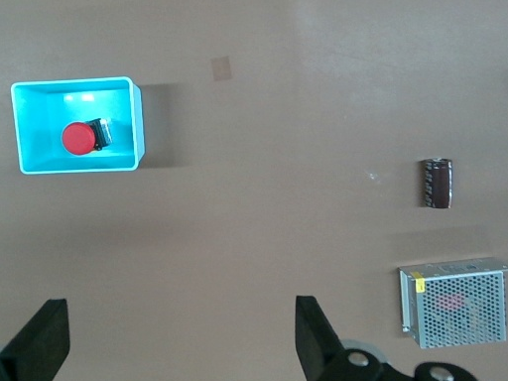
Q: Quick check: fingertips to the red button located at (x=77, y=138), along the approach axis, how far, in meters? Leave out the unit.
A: 0.285
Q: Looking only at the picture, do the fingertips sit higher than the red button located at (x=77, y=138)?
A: no
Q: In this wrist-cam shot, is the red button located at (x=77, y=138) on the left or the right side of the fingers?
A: left
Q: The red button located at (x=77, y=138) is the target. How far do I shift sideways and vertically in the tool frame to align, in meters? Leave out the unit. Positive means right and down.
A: [-0.141, -0.064]
